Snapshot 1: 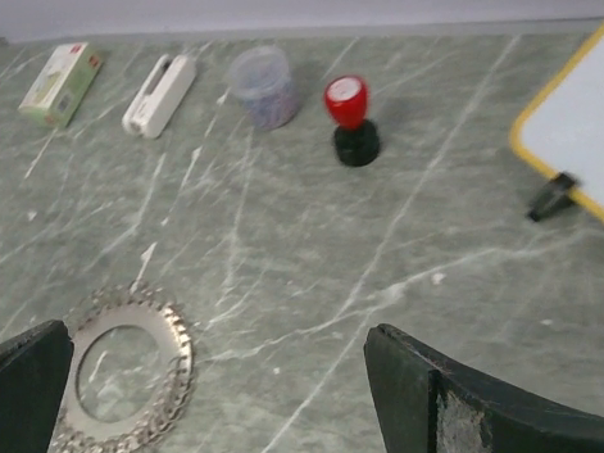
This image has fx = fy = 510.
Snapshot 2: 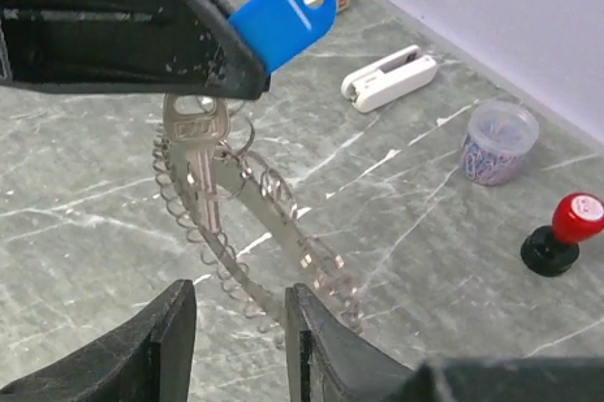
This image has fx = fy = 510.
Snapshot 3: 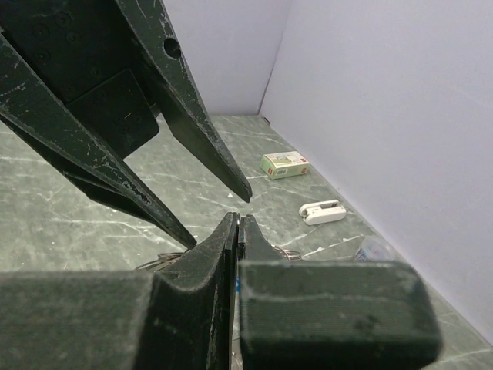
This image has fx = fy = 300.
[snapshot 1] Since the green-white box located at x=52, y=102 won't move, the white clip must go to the left in the image to meet it.
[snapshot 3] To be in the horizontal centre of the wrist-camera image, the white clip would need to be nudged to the left.
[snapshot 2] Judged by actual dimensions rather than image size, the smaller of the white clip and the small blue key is the small blue key.
